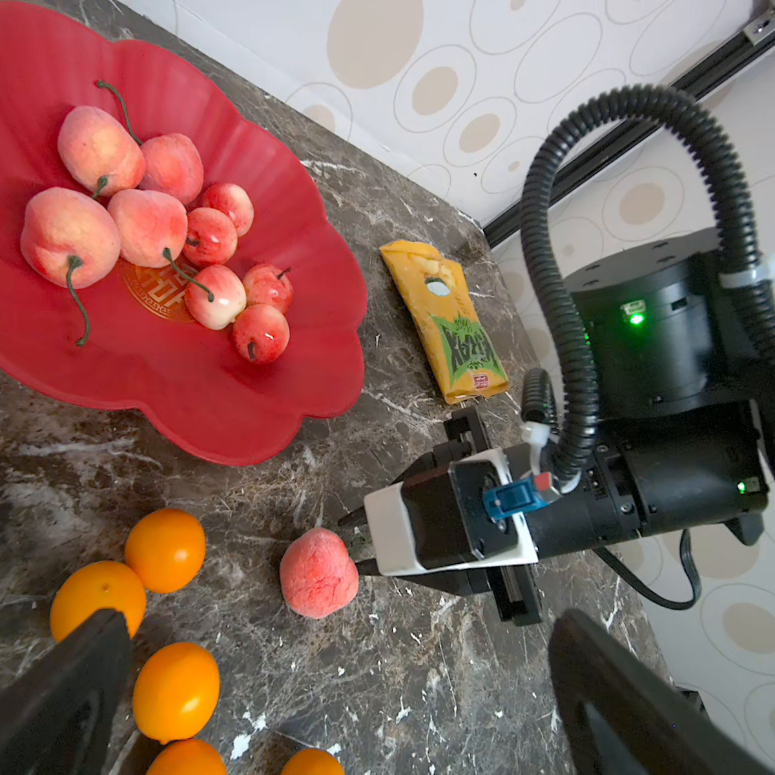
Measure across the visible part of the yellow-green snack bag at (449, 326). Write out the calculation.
Physical size ≈ 18.3 cm
Endpoints: (413, 242), (479, 395)
Size in pixels = √((479 − 413)² + (395 − 242)²) = 167 px
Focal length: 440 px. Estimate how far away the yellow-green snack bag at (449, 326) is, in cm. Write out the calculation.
Distance from the camera = focal length × physical size / size in pixels = 440 × 18.3 / 167 = 48.2 cm
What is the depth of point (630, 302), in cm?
17.3
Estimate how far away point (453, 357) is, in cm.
46.4
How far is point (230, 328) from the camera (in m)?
0.288
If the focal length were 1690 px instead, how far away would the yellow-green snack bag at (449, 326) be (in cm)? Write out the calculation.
Distance from the camera = focal length × physical size / size in pixels = 1690 × 18.3 / 167 = 185.2 cm
